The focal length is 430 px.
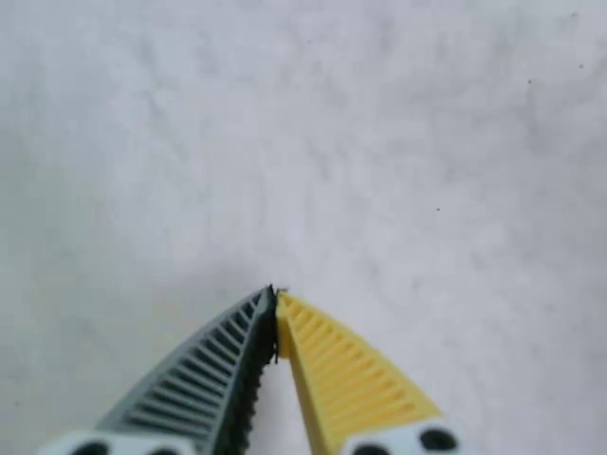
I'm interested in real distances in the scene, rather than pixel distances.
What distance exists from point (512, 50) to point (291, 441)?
0.152 metres

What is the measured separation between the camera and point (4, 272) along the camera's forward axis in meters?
0.149

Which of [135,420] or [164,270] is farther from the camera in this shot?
[164,270]

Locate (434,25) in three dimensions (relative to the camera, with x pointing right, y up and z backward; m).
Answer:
(0.047, 0.075, -0.156)

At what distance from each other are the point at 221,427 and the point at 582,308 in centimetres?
11.7

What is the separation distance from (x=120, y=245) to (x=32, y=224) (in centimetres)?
3.4

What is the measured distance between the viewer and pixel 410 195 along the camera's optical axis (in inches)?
5.73

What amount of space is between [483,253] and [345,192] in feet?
0.162

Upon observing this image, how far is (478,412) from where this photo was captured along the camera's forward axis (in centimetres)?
13.2

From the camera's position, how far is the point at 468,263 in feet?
0.460

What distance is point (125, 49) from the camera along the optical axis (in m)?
0.162

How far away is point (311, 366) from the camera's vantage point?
0.100 metres

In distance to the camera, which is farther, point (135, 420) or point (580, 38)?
point (580, 38)

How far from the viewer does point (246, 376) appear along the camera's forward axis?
0.099 m

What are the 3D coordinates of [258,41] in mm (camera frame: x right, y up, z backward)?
(-18, 71, -160)

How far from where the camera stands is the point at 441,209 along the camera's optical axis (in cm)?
14.4

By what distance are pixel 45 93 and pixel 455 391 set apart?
7.03 inches

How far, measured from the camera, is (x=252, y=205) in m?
0.148

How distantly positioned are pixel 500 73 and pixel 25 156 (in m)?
0.173

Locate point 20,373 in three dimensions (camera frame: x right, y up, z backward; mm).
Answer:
(-95, -47, -143)
